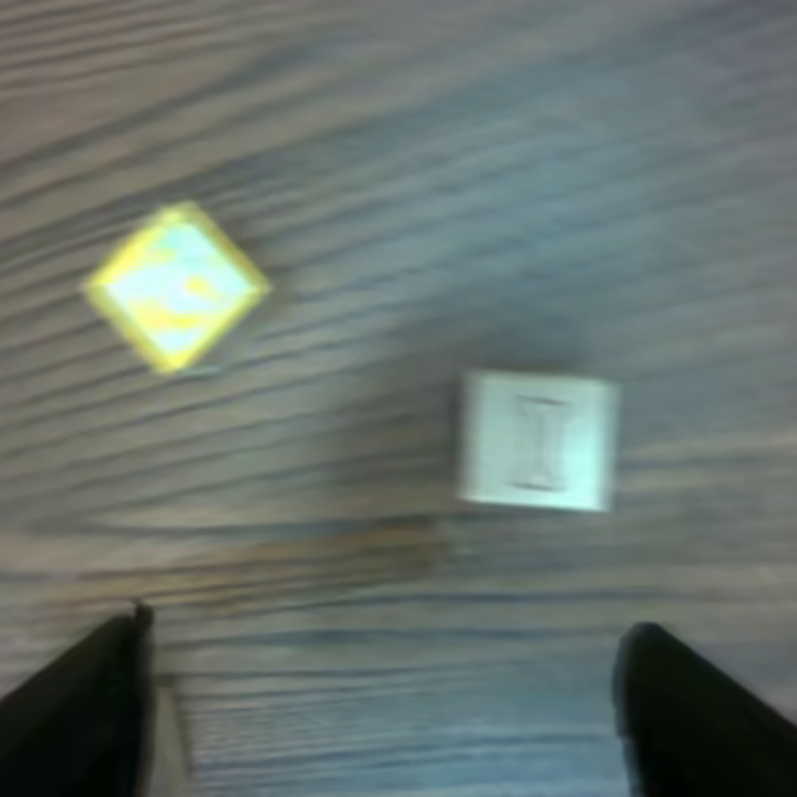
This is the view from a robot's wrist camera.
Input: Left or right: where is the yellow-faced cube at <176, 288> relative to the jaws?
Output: left
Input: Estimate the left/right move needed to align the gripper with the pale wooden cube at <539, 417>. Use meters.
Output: right 0.030
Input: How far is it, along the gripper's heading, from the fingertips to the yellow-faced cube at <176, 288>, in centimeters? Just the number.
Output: 8.8
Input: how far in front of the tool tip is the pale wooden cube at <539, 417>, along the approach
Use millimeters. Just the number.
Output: 71
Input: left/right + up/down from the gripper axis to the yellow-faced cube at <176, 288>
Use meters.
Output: left 0.053, up 0.025
